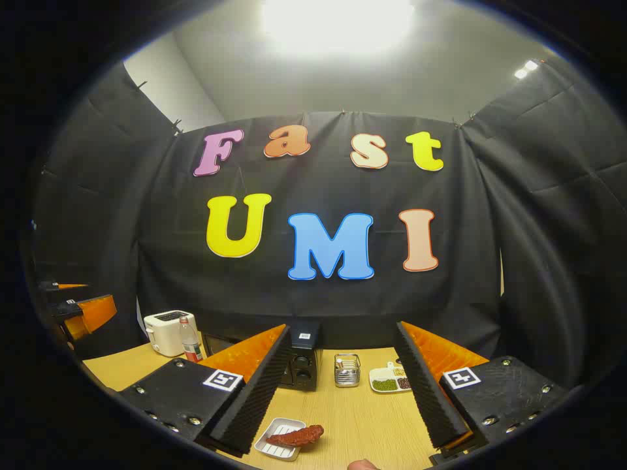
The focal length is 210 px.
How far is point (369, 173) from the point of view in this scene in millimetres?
919

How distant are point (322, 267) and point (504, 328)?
0.95 meters

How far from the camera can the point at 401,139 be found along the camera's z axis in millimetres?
985

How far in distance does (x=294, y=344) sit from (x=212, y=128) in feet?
4.78

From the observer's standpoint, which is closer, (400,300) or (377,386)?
(377,386)

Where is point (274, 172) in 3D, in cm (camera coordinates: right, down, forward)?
(-19.4, -34.4, 96.2)

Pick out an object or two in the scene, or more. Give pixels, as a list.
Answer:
- small white tray [277, 451]

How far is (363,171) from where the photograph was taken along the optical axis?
92.5 cm

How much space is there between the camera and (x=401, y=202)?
0.87 metres

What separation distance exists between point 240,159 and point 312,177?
427mm

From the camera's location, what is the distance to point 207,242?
0.90 metres

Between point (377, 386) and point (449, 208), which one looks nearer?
point (377, 386)

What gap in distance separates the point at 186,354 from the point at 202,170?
3.296 ft

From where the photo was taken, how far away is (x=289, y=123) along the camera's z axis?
1086mm

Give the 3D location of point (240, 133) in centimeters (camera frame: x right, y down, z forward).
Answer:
(-46.1, -69.1, 108.1)

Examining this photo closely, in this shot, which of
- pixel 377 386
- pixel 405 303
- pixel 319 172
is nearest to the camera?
pixel 377 386

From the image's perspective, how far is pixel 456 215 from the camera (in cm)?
81.0

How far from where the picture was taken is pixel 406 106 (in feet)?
6.79
